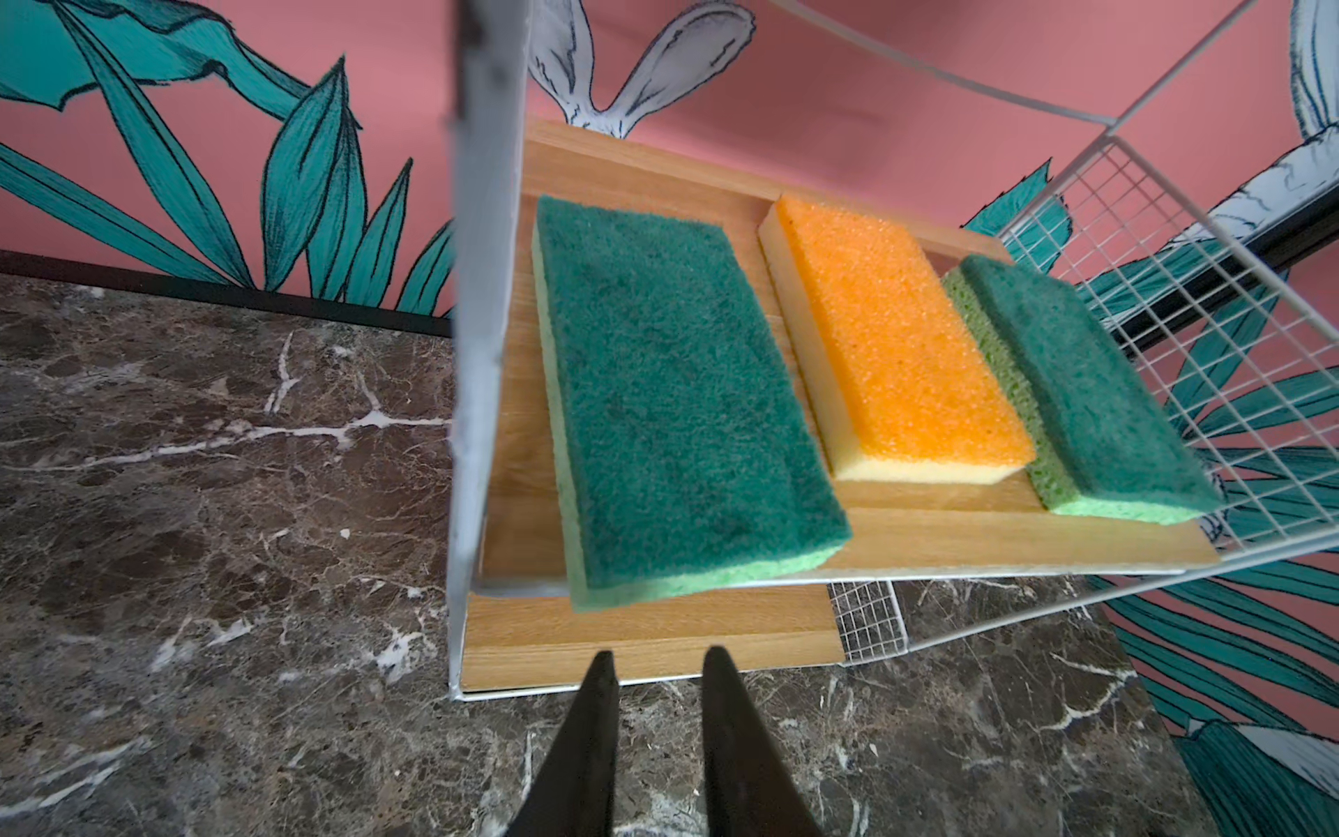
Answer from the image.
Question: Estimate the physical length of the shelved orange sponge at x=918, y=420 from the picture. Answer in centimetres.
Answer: It comes to about 11.5 centimetres.

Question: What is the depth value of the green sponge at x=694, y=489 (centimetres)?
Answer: I'd say 11.5 centimetres.

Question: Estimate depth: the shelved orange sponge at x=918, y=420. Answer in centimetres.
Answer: Estimated at 15.3 centimetres.

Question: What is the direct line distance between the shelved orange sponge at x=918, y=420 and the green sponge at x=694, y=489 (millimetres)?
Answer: It's about 87 millimetres.

